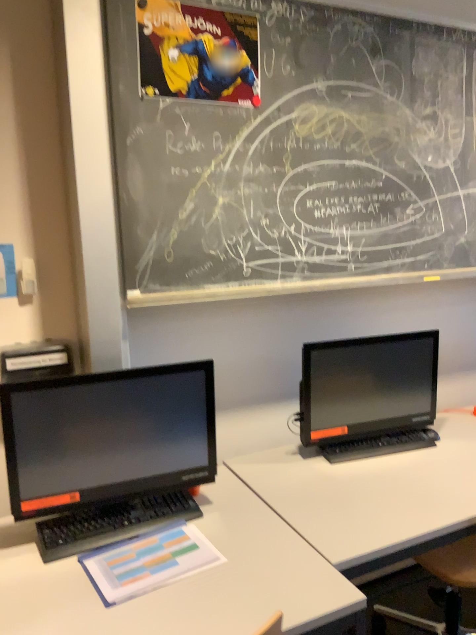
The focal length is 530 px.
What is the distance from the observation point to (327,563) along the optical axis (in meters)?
1.37

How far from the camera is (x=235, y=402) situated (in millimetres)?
2219

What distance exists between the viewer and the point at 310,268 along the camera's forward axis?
6.57 ft

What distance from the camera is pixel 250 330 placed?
2.21 metres

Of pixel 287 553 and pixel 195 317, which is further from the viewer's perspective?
pixel 195 317

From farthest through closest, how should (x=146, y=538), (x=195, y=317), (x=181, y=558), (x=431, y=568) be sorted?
(x=195, y=317) > (x=431, y=568) > (x=146, y=538) > (x=181, y=558)

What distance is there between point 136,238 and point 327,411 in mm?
934

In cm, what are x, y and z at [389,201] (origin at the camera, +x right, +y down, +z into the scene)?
(61, -44, 212)

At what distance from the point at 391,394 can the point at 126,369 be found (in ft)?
3.39

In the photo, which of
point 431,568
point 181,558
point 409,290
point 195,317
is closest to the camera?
point 181,558

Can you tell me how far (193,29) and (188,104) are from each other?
230 mm

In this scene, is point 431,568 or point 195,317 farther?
point 195,317

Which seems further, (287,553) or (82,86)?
(82,86)

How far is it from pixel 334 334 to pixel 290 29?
124 cm

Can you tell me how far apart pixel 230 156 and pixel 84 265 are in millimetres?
617

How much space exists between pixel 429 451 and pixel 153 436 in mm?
1078

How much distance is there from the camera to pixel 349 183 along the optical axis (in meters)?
2.03

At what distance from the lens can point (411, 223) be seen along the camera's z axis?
2.18 metres

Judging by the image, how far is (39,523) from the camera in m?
1.54

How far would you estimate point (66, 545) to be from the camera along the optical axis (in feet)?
4.71

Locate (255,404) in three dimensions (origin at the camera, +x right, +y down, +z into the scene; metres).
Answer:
(0.08, 0.40, 2.26)

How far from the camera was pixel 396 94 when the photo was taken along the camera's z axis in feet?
6.82

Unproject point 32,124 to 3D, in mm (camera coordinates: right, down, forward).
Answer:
(-677, -617, 1759)
